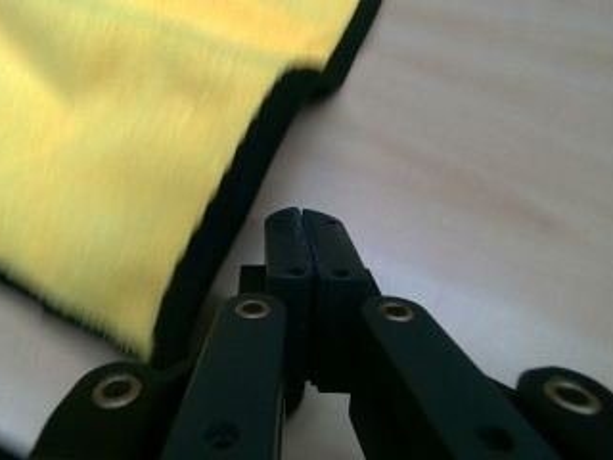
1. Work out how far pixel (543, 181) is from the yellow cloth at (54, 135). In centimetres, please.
About 18.4 centimetres apart.
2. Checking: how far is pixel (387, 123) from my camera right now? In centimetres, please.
I'd say 17.0 centimetres.
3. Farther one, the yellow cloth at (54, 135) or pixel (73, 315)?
The yellow cloth at (54, 135) is further.
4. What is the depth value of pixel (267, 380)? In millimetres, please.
It's 55 millimetres away.
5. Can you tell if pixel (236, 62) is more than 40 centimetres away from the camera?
Nope
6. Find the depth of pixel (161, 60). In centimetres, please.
Pixel (161, 60) sits about 15.7 centimetres away.
